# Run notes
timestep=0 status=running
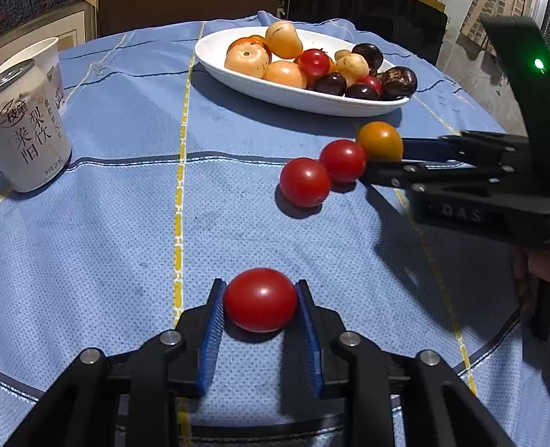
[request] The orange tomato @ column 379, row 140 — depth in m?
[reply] Roughly 0.17 meters from the viewpoint.
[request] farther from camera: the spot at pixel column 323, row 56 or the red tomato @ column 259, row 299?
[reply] Looks like the spot at pixel column 323, row 56.
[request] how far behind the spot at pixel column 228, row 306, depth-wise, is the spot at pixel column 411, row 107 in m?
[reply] 0.19 meters, approximately.
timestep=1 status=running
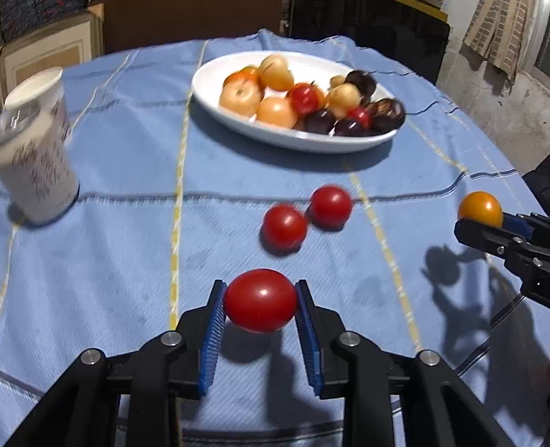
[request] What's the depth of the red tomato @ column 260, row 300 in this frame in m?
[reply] 0.10 meters or so.
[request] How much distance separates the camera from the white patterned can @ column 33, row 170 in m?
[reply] Depth: 0.13 meters.
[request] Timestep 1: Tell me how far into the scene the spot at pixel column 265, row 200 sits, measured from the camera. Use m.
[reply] The depth is 0.21 meters.
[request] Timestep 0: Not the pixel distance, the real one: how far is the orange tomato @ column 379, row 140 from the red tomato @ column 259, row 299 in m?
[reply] Best guess: 0.14 meters.
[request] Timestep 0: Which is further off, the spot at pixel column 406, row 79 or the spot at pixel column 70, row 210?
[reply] The spot at pixel column 406, row 79, I'd say.
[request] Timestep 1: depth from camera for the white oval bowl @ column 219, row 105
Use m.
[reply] Roughly 0.23 meters from the viewpoint.
